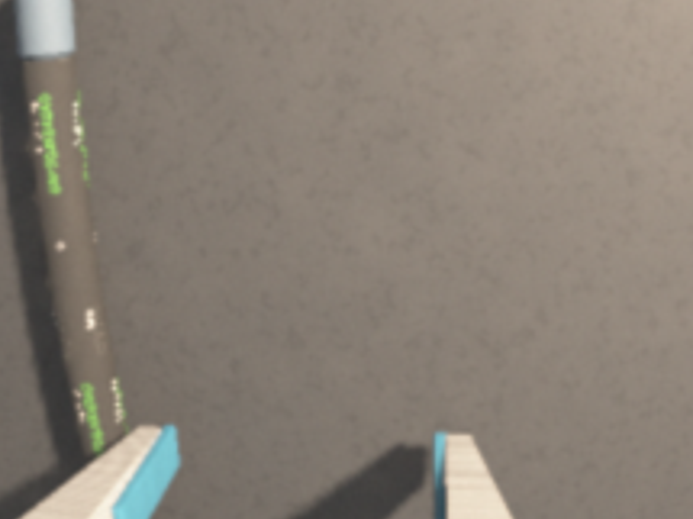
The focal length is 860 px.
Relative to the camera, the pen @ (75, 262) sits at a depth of 5.5 inches.
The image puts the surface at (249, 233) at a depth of 5.7 inches.
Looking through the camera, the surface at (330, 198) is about 5.6 inches away.
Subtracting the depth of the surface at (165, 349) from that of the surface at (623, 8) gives -1.0 inches.
